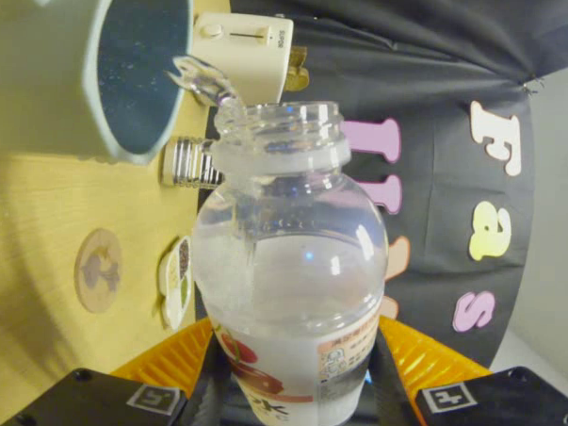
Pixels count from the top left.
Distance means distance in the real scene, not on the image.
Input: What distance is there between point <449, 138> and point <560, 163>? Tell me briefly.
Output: Around 72.3cm, point to point.
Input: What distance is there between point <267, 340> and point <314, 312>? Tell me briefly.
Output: Around 1.8cm, point to point.
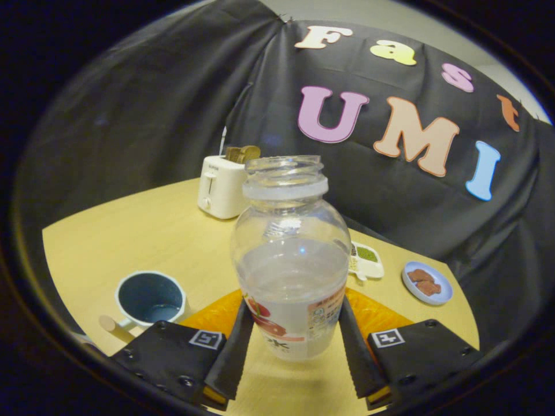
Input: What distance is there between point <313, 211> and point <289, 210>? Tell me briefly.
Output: Around 1.2cm, point to point.
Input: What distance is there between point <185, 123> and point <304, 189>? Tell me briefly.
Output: Around 94.4cm, point to point.
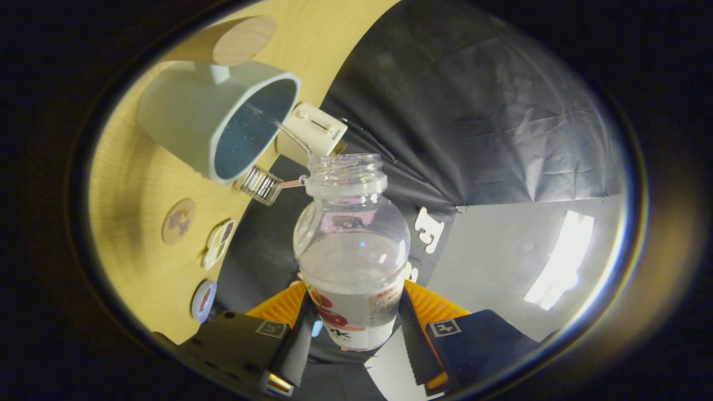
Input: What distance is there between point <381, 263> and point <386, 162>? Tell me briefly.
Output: Around 114.0cm, point to point.
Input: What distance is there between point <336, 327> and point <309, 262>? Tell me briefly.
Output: Around 6.3cm, point to point.
